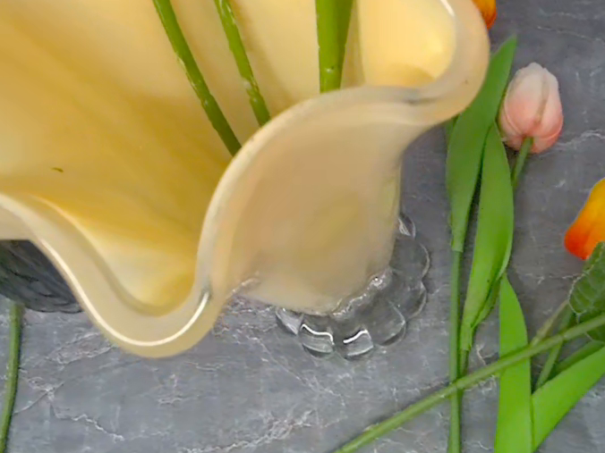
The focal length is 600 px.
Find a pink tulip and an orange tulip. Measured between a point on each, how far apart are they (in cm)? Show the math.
Pink tulip: at (530, 106), depth ≈ 31.7 cm
Orange tulip: at (600, 213), depth ≈ 29.0 cm
Gap in the image plane ≈ 6.0 cm
Depth gap = 31.7 − 29.0 = 2.7 cm
Total distance = √(gap in the image plane² + depth gap²) = √(6.0² + 2.7²) = 6.6 cm
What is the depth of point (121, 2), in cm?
18.4
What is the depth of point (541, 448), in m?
0.296
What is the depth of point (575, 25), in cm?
36.1
